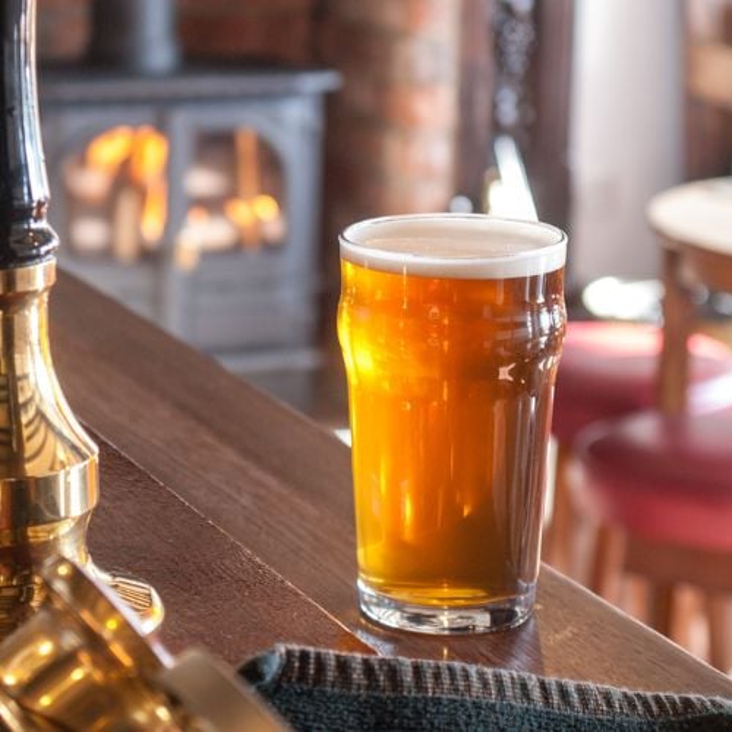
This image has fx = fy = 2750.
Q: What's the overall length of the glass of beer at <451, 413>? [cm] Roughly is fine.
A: 16
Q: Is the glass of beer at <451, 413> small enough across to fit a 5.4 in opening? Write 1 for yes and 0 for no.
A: 1
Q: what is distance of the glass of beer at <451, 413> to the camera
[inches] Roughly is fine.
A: 42
